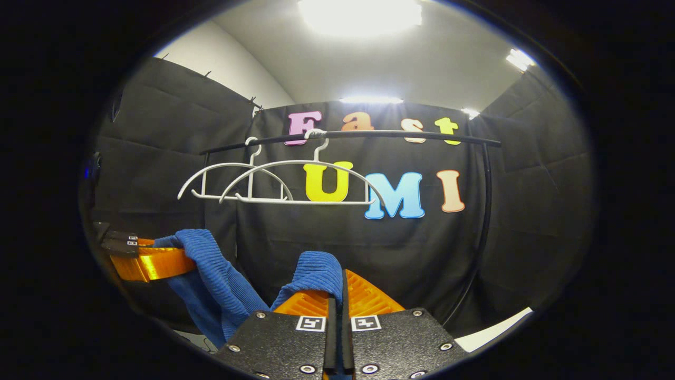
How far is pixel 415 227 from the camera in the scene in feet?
2.724

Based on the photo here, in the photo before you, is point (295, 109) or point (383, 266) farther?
point (295, 109)

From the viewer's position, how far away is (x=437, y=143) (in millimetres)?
940

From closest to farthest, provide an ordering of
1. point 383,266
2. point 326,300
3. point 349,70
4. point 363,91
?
point 326,300, point 383,266, point 349,70, point 363,91

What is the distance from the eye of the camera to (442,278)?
0.749m

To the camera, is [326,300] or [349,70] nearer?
[326,300]

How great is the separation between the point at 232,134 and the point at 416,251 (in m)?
1.530

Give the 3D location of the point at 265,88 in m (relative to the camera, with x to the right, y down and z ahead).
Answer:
(-1.092, -1.765, 1.868)

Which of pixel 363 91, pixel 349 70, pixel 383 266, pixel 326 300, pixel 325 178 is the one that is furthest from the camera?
pixel 363 91

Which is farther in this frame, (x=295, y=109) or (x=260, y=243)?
(x=295, y=109)

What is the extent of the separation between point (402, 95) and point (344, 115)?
6.486 feet

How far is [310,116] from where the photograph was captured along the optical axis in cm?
115.6

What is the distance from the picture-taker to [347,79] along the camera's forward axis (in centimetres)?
207.9

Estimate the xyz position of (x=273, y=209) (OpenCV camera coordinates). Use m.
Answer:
(-0.385, 0.108, 0.936)

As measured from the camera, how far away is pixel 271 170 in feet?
3.572

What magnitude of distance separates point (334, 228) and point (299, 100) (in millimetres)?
2955

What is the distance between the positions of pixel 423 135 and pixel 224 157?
3.882 feet

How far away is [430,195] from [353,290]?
36.20 inches

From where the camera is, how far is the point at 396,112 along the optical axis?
1075 millimetres

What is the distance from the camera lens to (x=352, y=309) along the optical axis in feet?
0.258

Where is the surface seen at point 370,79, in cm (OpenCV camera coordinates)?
(49.7, -199.6, 201.7)

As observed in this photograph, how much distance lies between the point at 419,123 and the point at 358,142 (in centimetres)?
49.3

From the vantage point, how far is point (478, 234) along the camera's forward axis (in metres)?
0.708
